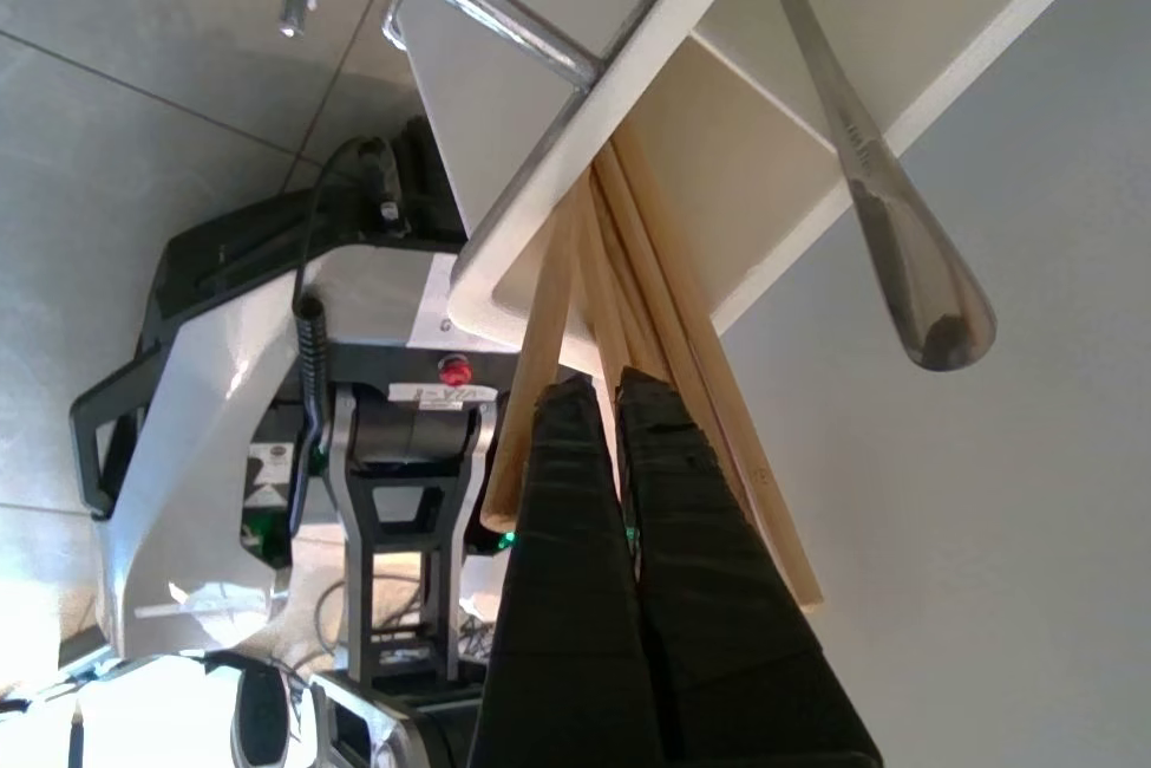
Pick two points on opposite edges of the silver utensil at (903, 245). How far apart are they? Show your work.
Physical size ~ 8.4 cm
Edges: (801, 51), (967, 366)
Apparent size = sqrt((967 - 801)**2 + (366 - 51)**2) = 356 px
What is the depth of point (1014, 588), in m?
0.163
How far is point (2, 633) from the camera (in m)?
1.182
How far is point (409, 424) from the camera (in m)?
0.760
